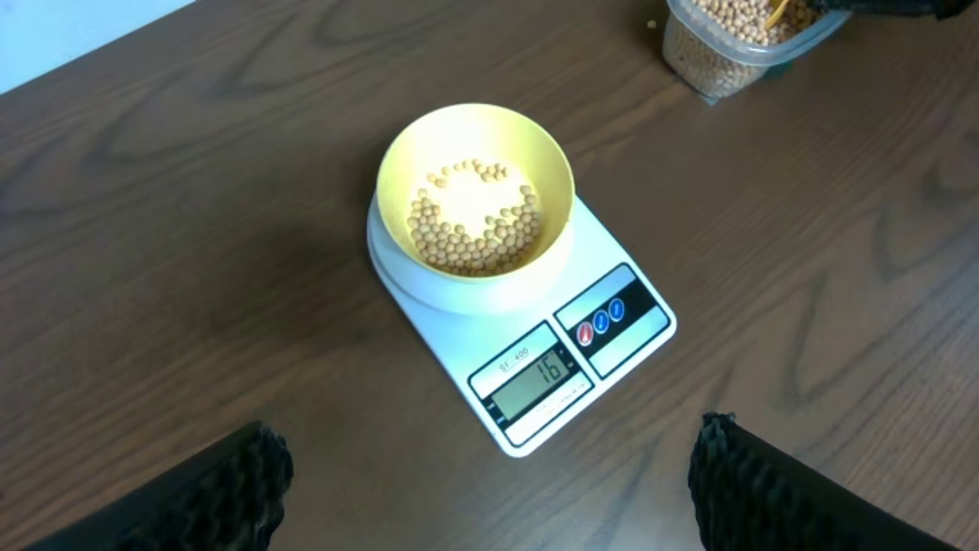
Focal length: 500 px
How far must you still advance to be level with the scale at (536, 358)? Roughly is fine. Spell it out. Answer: Eight inches
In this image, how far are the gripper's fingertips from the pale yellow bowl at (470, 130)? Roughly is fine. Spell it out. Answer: Eleven inches
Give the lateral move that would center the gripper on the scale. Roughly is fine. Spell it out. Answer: Right one inch
